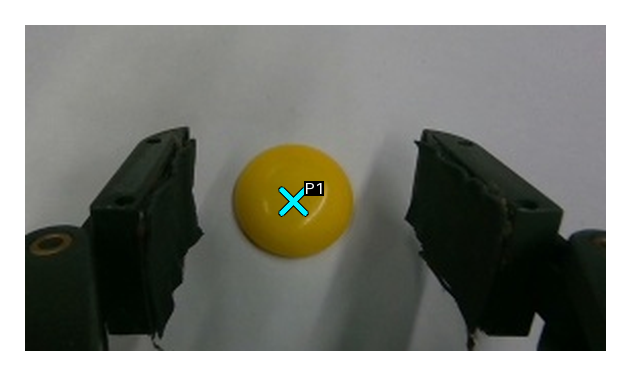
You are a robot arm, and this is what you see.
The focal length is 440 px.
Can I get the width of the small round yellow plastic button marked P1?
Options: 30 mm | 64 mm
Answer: 30 mm
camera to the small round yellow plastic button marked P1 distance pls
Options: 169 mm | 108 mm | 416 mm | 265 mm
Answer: 108 mm
